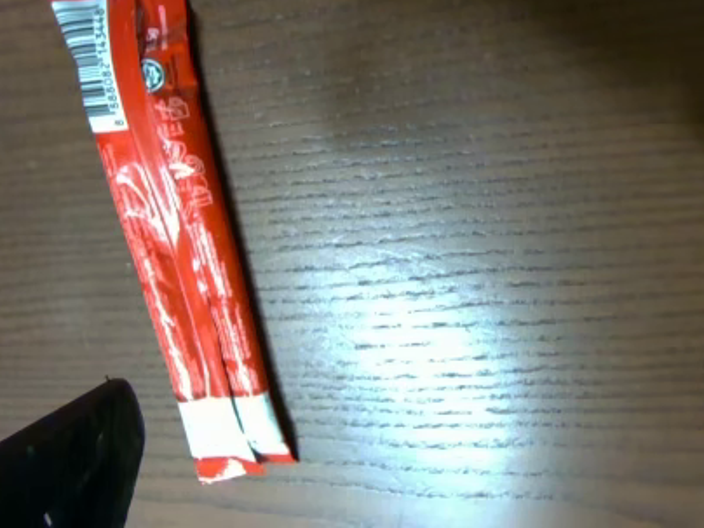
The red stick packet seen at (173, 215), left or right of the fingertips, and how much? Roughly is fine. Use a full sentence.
Compared with the fingertips, the red stick packet seen at (173, 215) sits off to the side by 6 centimeters to the left.
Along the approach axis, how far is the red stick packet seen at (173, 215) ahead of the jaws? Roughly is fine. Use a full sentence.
Measured along the approach axis, the fingertips are short of the red stick packet seen at (173, 215) by 6 centimeters.
